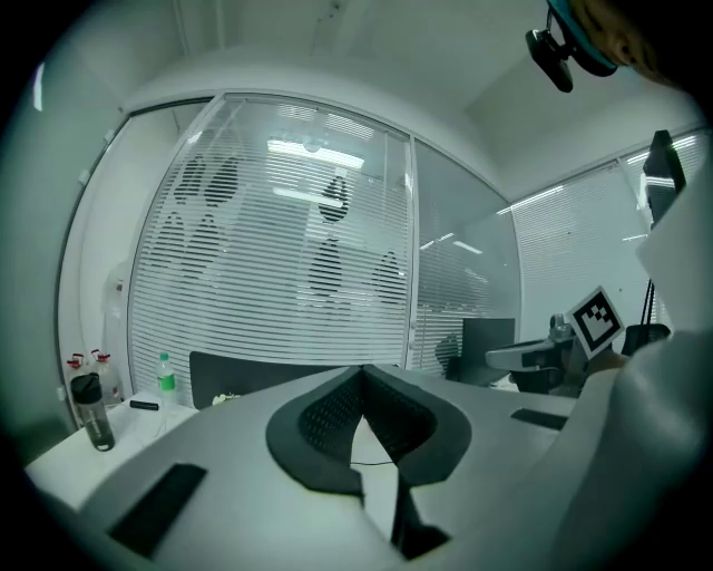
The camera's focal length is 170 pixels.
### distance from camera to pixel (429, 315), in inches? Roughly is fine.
31 inches.

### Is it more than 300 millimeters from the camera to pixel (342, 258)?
Yes.

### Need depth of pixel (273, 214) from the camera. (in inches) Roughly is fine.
24 inches.

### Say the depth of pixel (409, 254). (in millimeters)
787 millimeters.

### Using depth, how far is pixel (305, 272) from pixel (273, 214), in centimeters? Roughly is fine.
28 centimeters.

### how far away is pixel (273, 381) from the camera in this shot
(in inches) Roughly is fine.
19 inches.

